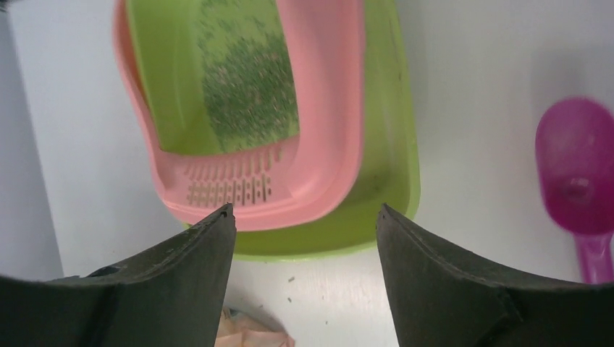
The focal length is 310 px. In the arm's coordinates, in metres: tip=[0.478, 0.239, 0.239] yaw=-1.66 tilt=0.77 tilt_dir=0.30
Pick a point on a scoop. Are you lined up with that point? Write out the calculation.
Scoop: pixel (574, 137)
Spot straight below the gripper: (349, 175)
Offset right in the image ≈ 0.174 m
Offset up in the image ≈ 0.026 m
Image right, in the arm's axes = (cos(yaw), sin(yaw)) = (cos(-1.66), sin(-1.66)) = (-0.089, -0.996)
Image up, in the arm's axes = (-sin(yaw), cos(yaw)) = (0.996, -0.089)
Move = offset right × image right + offset up × image up = 0.174 × (-0.089, -0.996) + 0.026 × (0.996, -0.089) = (0.010, -0.176) m
Target = tip + move = (0.478, 0.239) + (0.010, -0.176) = (0.488, 0.063) m
Distance to move = √(0.010² + (-0.176)²) = 0.176 m
Lined up (within 0.02 m)? 0.176 ≥ 0.02, so no
